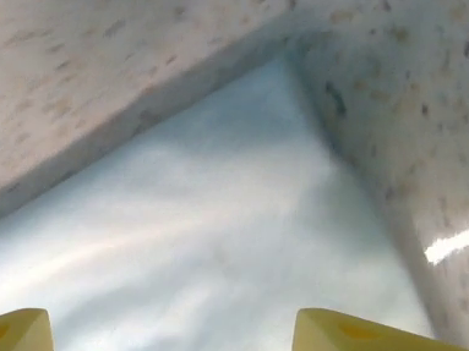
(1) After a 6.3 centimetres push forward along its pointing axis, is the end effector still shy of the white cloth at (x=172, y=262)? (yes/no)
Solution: No
